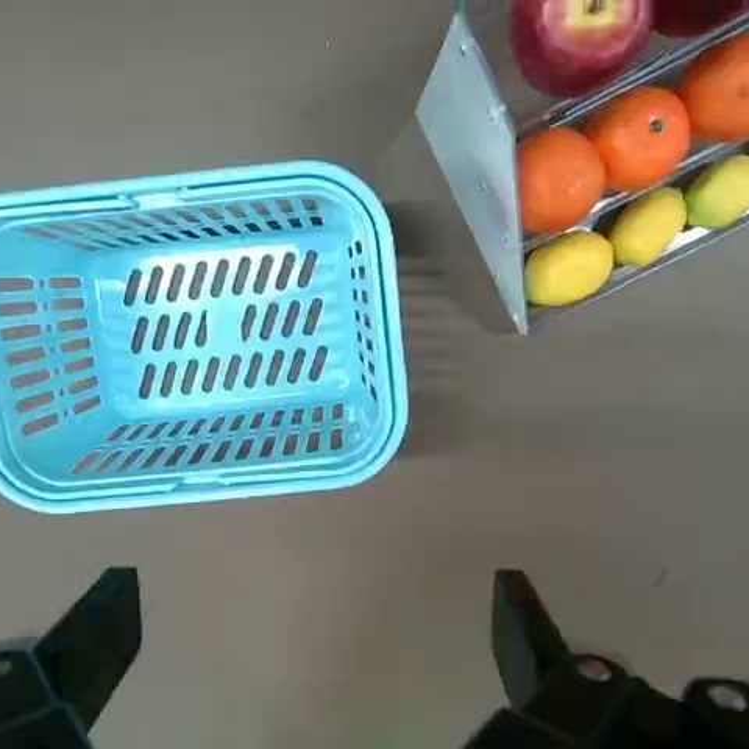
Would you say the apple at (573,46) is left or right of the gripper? right
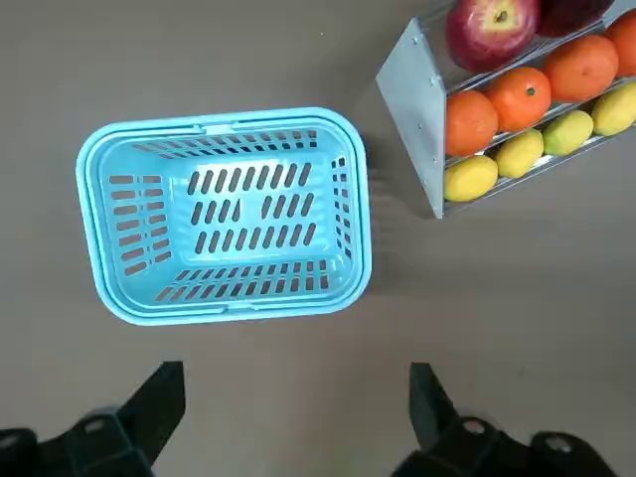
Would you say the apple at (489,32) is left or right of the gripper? right
